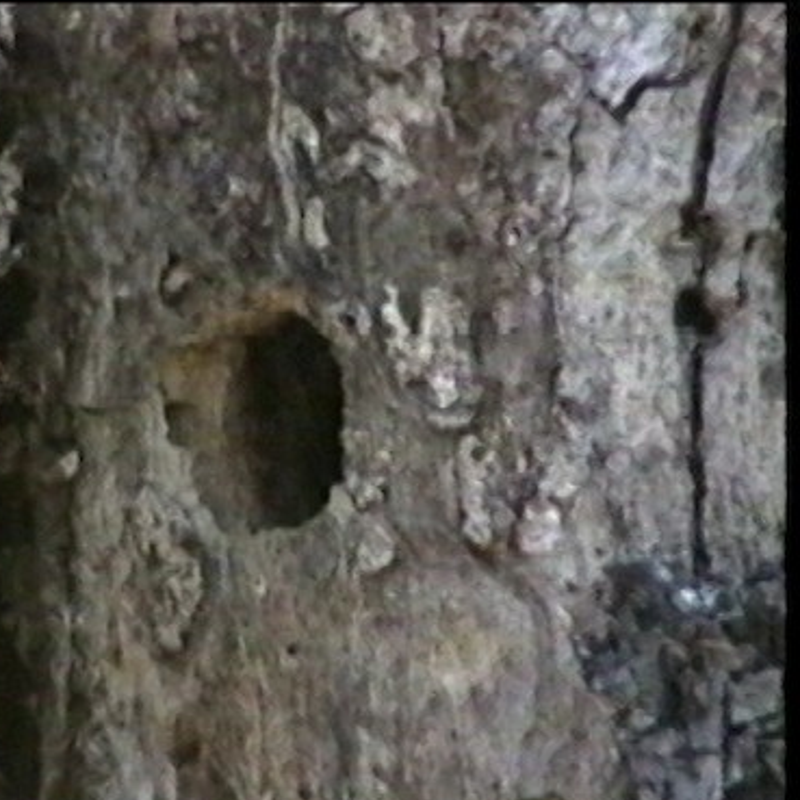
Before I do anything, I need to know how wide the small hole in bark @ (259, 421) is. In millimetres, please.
28mm
